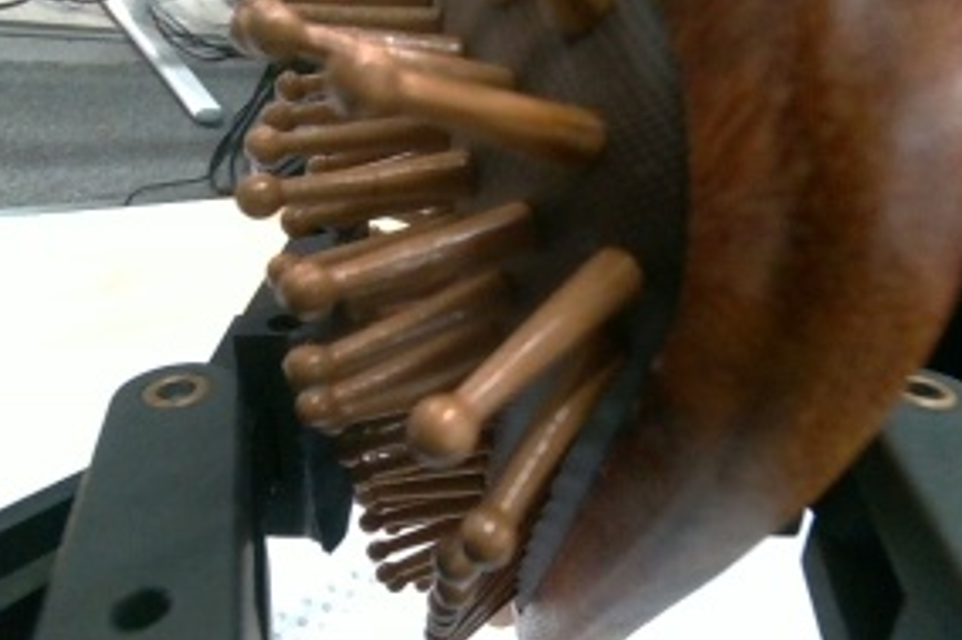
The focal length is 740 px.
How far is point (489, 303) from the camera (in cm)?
8.1
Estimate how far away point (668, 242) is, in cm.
6.2
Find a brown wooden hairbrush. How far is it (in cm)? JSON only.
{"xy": [662, 126], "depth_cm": 6.0}
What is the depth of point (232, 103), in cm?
176.9
